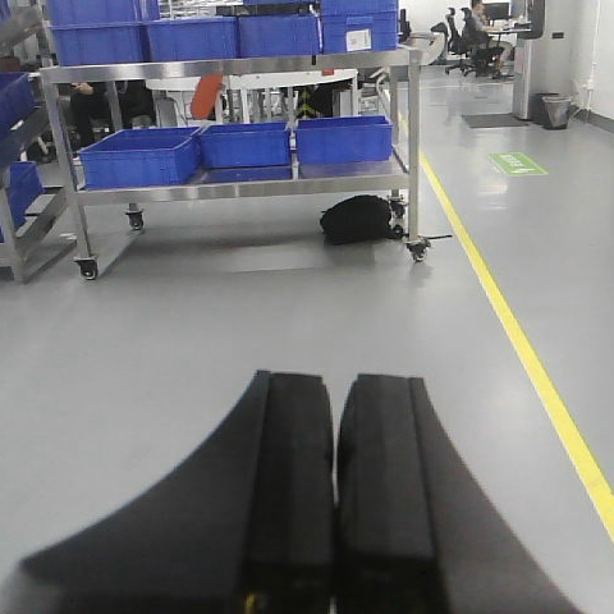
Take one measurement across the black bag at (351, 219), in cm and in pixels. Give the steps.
Actual size: about 33.4 cm
Edge pixels: (320, 224), (391, 214)
Size in the image = sqrt((391 - 320)^2 + (224 - 214)^2) = 72 px
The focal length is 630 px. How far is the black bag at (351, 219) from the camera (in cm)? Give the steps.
Depth = focal length * actual size / size in the image = 630 * 33.4 / 72 = 292.2 cm
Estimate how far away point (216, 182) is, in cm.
260.1
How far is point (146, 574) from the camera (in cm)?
6.2
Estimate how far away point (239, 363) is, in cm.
197.5
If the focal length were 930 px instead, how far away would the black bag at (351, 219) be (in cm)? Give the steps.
Depth = focal length * actual size / size in the image = 930 * 33.4 / 72 = 431.4 cm
